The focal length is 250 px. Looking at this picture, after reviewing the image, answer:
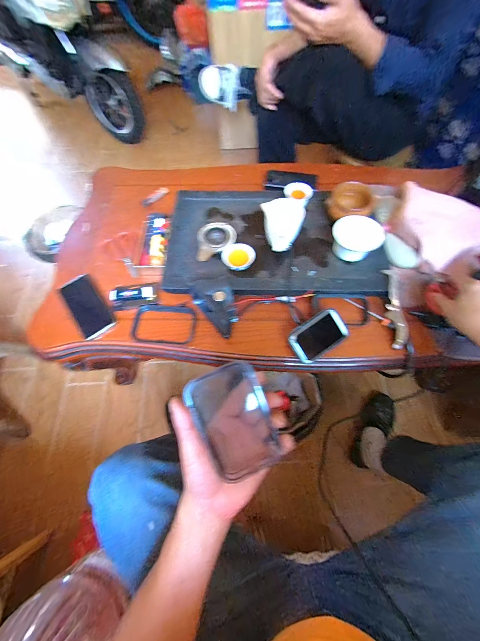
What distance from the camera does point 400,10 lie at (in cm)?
63.7

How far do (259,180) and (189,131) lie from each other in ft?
3.79

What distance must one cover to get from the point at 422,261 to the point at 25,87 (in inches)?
106.14

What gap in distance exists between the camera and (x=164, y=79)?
1.75 m

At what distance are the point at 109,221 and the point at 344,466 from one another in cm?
106.1

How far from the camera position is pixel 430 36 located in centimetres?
63.9

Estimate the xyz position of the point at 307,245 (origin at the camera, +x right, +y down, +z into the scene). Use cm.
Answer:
(15.2, -16.9, 55.2)

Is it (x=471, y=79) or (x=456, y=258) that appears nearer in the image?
(x=456, y=258)

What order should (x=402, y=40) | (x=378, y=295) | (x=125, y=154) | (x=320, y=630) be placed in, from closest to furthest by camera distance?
(x=320, y=630) → (x=378, y=295) → (x=402, y=40) → (x=125, y=154)

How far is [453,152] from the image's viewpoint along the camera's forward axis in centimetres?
108.2

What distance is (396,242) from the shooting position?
559 mm

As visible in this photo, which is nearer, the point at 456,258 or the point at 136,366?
the point at 456,258

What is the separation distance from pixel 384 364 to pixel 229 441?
376mm

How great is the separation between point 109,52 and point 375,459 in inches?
78.99

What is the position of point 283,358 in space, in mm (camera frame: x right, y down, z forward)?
(92, 80, 512)

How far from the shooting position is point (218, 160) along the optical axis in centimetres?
146.6

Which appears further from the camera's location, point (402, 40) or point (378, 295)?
point (402, 40)

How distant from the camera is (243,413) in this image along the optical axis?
1.005ft

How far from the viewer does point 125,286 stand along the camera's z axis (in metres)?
0.56

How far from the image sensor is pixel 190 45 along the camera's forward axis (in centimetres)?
152.6

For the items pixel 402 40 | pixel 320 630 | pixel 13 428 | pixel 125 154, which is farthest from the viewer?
pixel 125 154

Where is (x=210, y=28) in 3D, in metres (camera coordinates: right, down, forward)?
(-0.126, -1.236, 1.038)

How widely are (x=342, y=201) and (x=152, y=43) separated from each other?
7.420 ft
